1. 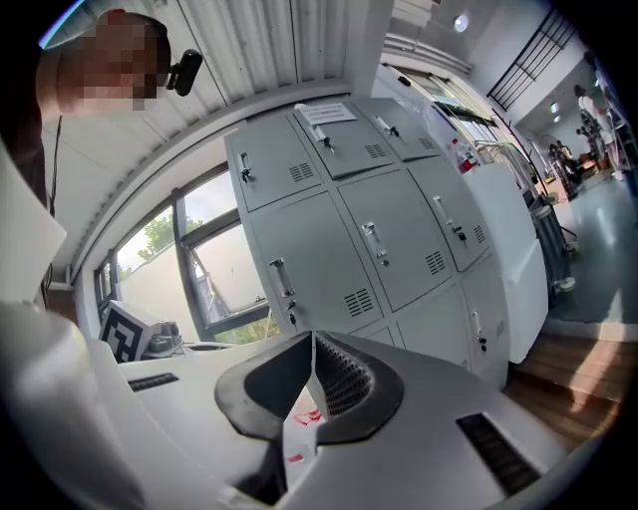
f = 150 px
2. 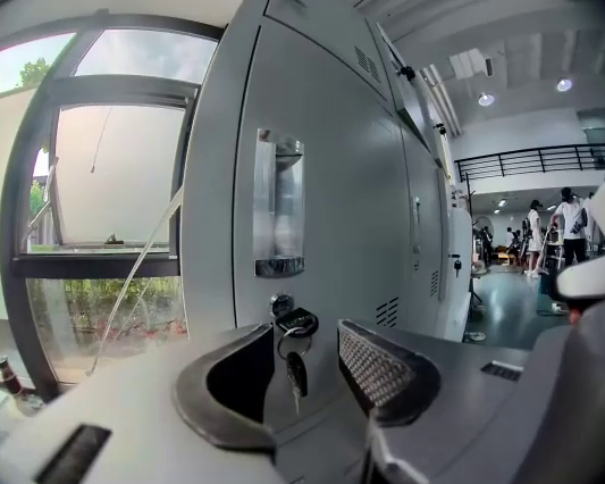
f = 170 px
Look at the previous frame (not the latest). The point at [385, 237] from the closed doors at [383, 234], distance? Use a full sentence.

The vector from the point at [385, 237] to the closed doors at [383, 234] has a length of 11mm.

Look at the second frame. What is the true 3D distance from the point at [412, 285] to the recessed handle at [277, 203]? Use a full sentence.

The real-world distance between the point at [412, 285] and the recessed handle at [277, 203] is approximately 299mm.

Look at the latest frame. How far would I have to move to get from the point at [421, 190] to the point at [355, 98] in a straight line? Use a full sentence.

The vector from the point at [421, 190] to the point at [355, 98] has a length of 246mm.

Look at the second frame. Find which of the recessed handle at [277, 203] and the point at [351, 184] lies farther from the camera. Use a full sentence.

Of the recessed handle at [277, 203] and the point at [351, 184], the camera is farther from the point at [351, 184].

